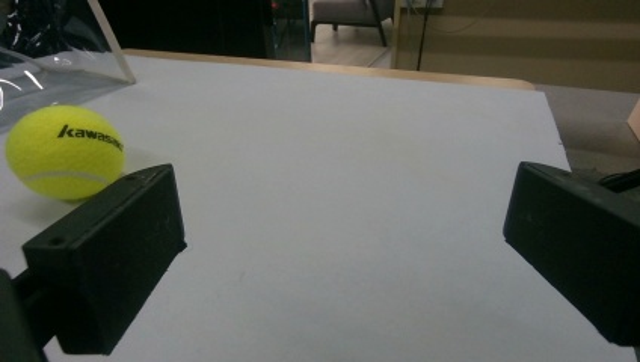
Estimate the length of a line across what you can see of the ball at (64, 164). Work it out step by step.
True size ≈ 6.3 cm
Edges: (64, 106), (64, 199)
Apparent size = 199 - 106 = 93 px
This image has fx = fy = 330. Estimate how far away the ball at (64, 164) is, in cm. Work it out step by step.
Depth = focal length · true size / apparent size = 330 · 6.3 / 93 = 22.4 cm
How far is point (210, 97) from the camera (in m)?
0.403
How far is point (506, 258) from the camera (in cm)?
17.8
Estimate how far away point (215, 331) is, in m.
0.153
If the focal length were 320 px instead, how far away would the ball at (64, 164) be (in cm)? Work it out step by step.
Depth = focal length · true size / apparent size = 320 · 6.3 / 93 = 21.7 cm
